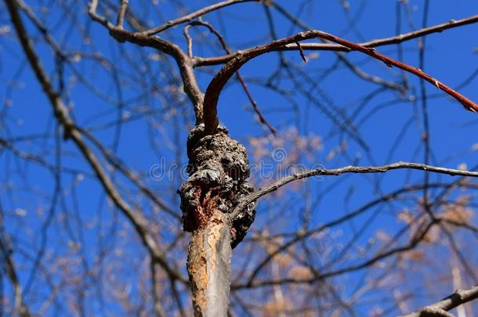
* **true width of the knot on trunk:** 4.7cm
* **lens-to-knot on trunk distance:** 55.0cm
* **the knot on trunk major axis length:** 9.0cm
